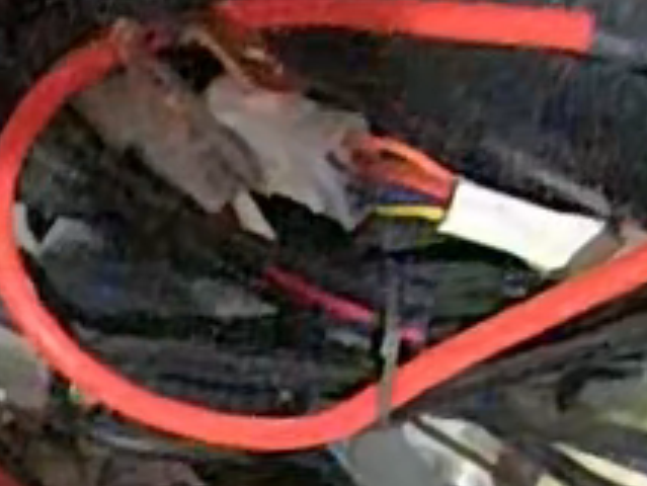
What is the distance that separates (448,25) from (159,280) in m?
0.111

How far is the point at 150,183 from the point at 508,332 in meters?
0.074

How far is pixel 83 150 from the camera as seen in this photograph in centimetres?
32.1

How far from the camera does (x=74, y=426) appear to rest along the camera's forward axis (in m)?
0.429

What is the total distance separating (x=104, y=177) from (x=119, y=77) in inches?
0.96

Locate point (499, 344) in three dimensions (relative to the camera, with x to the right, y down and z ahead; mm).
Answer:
(29, 17, 284)

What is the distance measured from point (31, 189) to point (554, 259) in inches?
4.38

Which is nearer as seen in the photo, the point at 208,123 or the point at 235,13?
the point at 235,13

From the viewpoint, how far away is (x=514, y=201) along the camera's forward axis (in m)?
0.286

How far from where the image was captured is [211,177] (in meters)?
0.310

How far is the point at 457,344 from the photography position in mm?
288

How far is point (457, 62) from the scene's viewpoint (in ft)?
0.897

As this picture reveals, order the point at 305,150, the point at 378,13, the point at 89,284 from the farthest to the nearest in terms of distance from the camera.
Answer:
the point at 89,284 → the point at 305,150 → the point at 378,13

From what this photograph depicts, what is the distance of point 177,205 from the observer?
0.317 metres

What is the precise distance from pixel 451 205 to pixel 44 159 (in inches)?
3.37

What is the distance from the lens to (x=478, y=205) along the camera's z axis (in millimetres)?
287

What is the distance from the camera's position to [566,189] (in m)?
0.283

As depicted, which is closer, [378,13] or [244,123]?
[378,13]

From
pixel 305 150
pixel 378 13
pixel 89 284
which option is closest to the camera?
pixel 378 13

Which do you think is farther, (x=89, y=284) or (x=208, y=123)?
(x=89, y=284)

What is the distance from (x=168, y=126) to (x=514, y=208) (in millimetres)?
64

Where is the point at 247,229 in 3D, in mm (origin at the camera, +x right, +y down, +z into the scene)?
(-14, -2, 315)

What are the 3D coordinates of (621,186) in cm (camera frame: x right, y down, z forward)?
(4.8, -0.9, 27.8)
